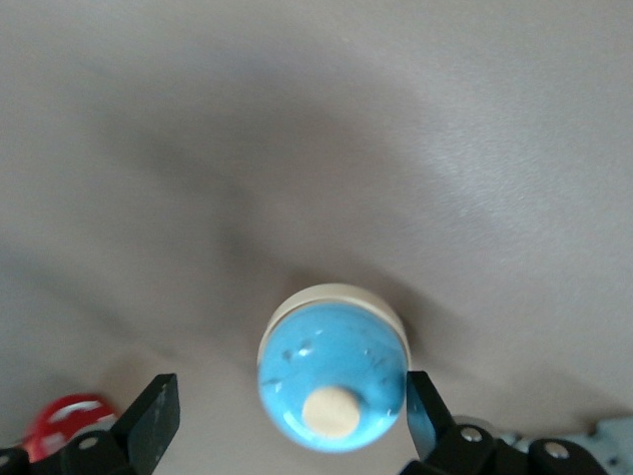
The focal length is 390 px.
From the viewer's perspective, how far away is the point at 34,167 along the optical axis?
16.0 cm

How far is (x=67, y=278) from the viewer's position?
0.560 feet

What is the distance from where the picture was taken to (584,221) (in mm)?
144

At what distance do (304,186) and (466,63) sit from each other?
0.072 m

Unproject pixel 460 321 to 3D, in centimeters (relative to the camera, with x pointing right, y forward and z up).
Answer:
(5.9, 15.8, -3.4)

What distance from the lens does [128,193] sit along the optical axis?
15.9cm

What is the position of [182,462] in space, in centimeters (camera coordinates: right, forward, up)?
(-6.6, 18.9, -11.1)

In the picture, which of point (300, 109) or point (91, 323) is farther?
point (91, 323)

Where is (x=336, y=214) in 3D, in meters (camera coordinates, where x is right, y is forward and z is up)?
(0.008, 0.153, 0.009)

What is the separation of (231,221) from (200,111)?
44 millimetres

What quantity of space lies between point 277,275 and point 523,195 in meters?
0.100

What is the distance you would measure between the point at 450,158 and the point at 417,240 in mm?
33

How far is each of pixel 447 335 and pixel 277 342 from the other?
0.072 m

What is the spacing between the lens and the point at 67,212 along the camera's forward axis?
6.43 inches

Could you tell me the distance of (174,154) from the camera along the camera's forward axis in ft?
0.502

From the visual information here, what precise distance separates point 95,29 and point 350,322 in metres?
0.144

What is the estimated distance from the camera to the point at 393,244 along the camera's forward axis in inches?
6.03

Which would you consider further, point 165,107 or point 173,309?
point 173,309

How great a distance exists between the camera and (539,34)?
0.131 meters

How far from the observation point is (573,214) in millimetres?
144

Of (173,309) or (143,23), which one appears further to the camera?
(173,309)
